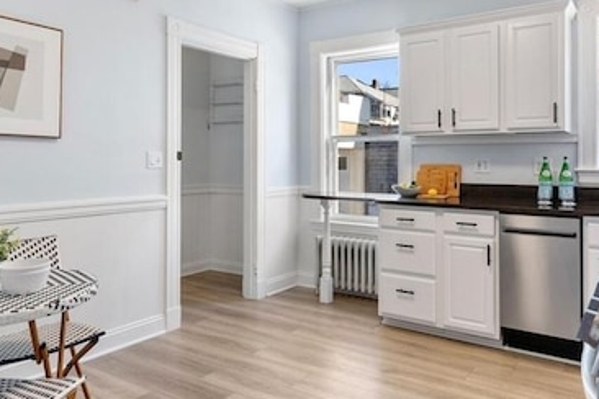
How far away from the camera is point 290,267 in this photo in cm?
490

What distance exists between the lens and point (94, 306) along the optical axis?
3262 mm

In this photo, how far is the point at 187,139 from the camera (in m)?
5.71

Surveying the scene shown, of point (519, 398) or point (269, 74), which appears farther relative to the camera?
point (269, 74)

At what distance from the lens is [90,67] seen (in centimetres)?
321

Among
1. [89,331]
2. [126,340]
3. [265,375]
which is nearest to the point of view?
[89,331]

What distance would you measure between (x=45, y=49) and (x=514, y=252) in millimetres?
3029

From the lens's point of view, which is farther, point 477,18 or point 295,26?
point 295,26

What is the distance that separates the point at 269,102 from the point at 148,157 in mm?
1387

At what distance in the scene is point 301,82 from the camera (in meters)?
4.85

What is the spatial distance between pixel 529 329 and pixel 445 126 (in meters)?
1.51

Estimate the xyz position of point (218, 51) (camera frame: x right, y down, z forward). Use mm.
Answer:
(-629, -1171, 4044)

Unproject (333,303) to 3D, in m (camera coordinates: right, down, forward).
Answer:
(0.30, 0.90, 4.38)

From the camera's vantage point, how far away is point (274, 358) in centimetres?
316

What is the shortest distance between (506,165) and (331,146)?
1.67 m

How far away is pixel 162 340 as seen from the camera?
353cm

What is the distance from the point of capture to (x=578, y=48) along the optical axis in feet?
11.0

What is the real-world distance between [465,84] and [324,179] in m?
1.69

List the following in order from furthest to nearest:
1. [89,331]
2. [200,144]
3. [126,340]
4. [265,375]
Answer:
[200,144], [126,340], [265,375], [89,331]

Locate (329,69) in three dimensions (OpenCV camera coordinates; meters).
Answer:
(0.29, -1.22, 4.74)

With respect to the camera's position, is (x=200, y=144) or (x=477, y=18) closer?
(x=477, y=18)

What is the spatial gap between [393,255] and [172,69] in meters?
2.07

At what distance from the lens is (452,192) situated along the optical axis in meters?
3.88
